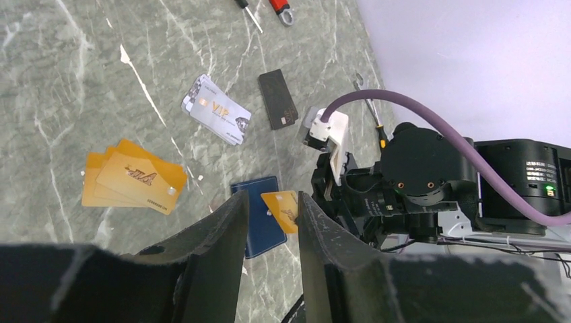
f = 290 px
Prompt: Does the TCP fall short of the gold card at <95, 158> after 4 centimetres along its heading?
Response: yes

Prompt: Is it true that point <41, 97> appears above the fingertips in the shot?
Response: yes

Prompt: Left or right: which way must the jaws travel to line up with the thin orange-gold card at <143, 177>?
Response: left

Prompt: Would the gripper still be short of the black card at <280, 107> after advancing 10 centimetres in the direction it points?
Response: yes

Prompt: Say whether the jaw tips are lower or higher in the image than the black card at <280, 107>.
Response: lower

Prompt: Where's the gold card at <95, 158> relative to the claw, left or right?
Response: left

